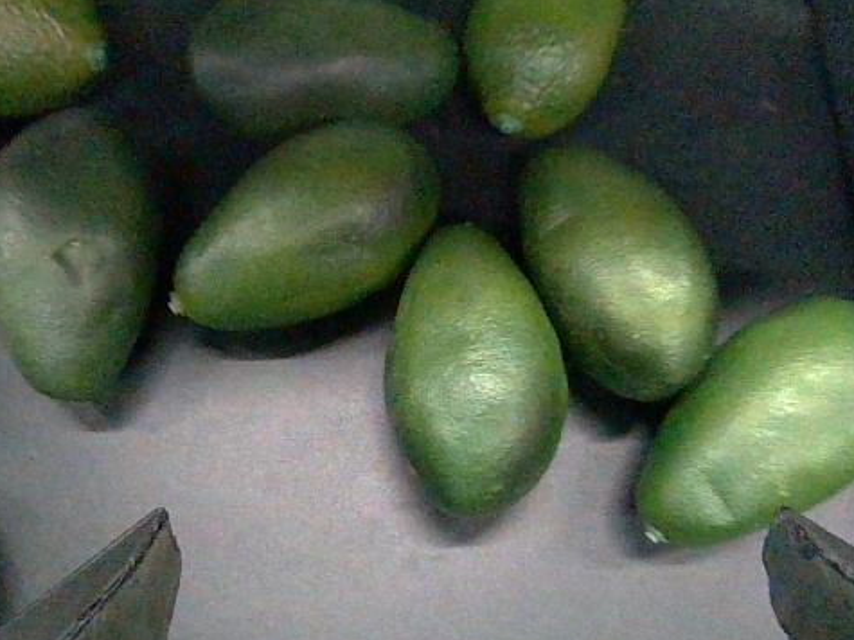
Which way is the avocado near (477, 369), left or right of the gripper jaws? My answer: right.
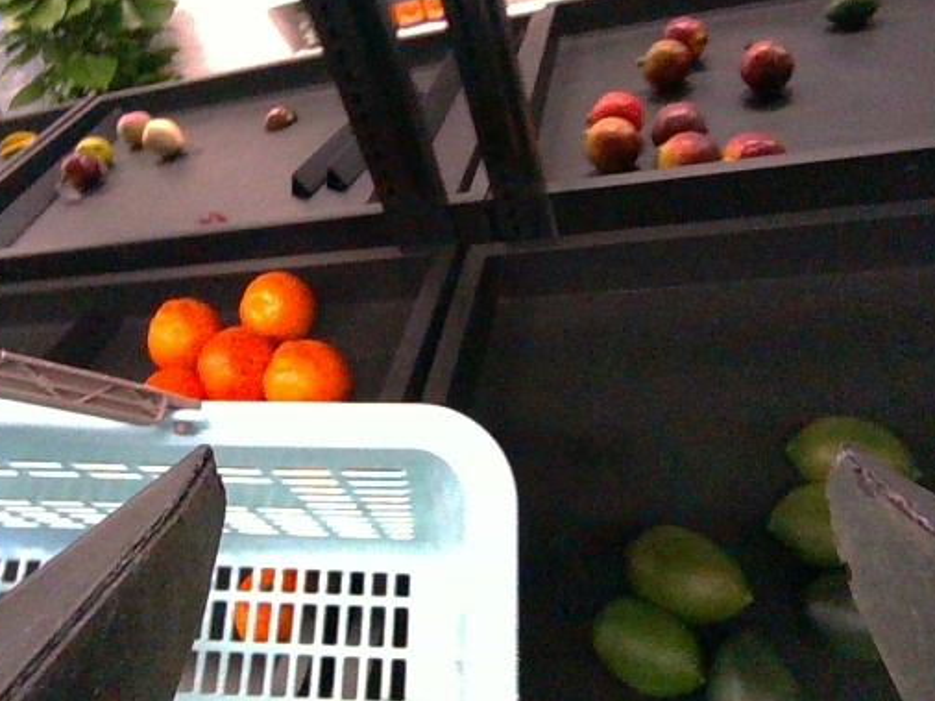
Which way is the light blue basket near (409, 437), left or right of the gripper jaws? My answer: left.
